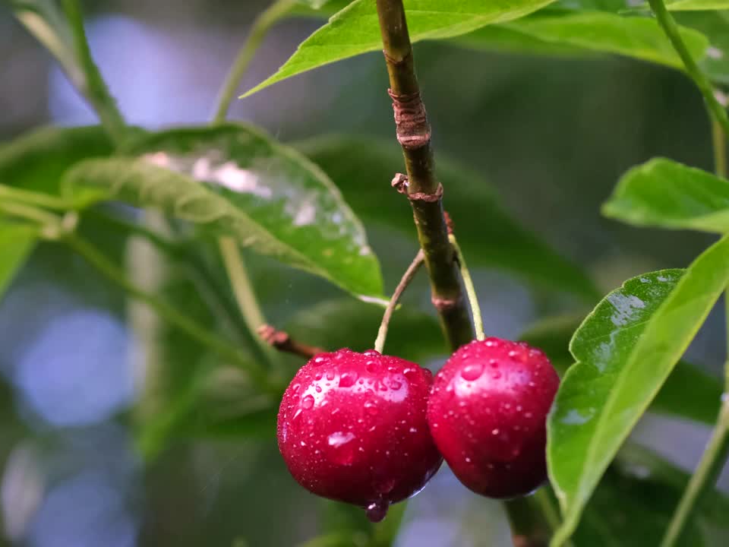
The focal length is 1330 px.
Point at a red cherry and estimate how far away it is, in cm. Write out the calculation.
Pixel: (358, 428)
Edge pixels: (304, 366), (413, 492)
Size in pixels = √((413 - 304)² + (492 - 366)²) = 167 px
Actual size ≈ 2.2 cm
Distance from the camera = focal length × actual size / size in pixels = 1330 × 2.2 / 167 = 17.5 cm
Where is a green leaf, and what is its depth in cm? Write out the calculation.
Pixel: (245, 197)
Edge pixels: (79, 162), (377, 259)
Size in pixels = √((377 - 79)² + (259 - 162)²) = 313 px
Actual size ≈ 5.0 cm
Distance from the camera = focal length × actual size / size in pixels = 1330 × 5.0 / 313 = 21.2 cm
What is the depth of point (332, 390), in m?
0.172
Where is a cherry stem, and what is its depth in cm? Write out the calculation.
Pixel: (468, 289)
Edge pixels: (453, 234), (482, 339)
Size in pixels = √((482 - 453)² + (339 - 234)²) = 109 px
Actual size ≈ 1.4 cm
Distance from the camera = focal length × actual size / size in pixels = 1330 × 1.4 / 109 = 17.1 cm
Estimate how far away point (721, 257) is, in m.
0.150
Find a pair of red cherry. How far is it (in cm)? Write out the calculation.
Pixel: (417, 423)
Edge pixels: (277, 435), (547, 412)
Size in pixels = √((547 - 277)² + (435 - 412)²) = 271 px
Actual size ≈ 3.5 cm
Distance from the camera = focal length × actual size / size in pixels = 1330 × 3.5 / 271 = 17.2 cm
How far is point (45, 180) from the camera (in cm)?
28.3
